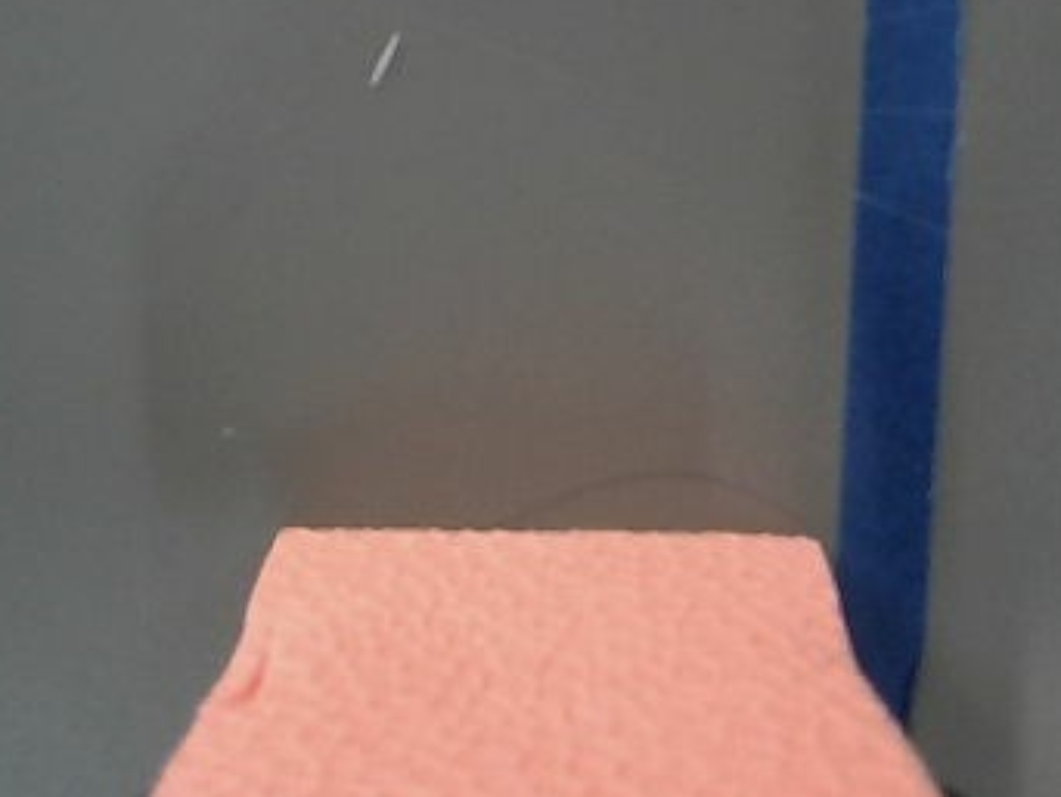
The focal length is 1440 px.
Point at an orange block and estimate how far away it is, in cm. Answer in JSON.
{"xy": [476, 755], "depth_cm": 11.1}
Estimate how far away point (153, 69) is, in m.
0.156
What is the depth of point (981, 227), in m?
0.151
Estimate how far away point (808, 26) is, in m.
0.150
